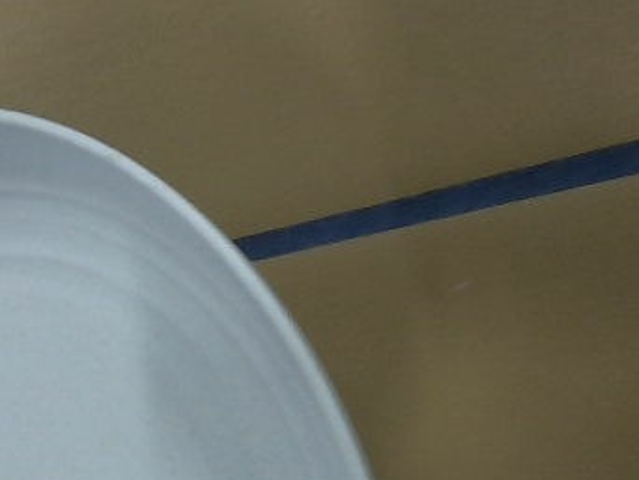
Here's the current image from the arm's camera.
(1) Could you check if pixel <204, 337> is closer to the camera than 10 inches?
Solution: yes
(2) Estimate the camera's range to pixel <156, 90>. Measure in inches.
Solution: 13.3 inches
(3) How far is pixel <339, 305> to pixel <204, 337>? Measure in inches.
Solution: 5.0 inches
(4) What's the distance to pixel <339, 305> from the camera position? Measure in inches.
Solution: 11.9 inches
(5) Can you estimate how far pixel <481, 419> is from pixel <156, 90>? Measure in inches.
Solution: 6.9 inches
